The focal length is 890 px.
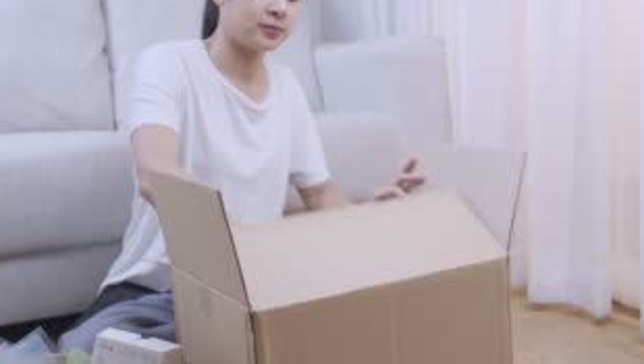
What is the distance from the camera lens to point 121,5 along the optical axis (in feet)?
7.12

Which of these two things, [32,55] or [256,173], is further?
[32,55]

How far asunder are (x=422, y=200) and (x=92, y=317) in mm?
563

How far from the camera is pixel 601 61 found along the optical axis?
63.8 inches

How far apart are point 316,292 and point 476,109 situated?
1080 millimetres

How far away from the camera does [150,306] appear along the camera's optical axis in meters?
1.32

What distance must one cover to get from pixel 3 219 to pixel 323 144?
1.95ft

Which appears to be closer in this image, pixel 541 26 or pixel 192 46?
pixel 192 46

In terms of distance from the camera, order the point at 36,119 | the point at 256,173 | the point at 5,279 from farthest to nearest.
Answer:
the point at 36,119
the point at 5,279
the point at 256,173

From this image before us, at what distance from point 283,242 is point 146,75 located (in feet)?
1.39

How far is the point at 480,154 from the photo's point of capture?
4.09 feet

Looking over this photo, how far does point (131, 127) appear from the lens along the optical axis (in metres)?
1.30

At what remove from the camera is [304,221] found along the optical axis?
1.05 m

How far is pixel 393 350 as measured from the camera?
104cm

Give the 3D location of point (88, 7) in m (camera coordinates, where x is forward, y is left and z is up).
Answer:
(2.13, 0.55, 0.41)

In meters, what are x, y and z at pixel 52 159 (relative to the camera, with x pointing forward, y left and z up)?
(1.61, 0.48, 0.04)

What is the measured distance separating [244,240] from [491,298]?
0.33m

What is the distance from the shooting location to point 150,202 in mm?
1295

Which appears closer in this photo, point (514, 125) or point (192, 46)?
point (192, 46)

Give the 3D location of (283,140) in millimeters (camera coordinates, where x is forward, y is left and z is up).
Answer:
(1406, 60, 65)

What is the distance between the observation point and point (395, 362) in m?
1.04

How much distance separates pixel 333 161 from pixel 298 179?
0.79 feet

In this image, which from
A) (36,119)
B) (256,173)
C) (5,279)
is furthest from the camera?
(36,119)
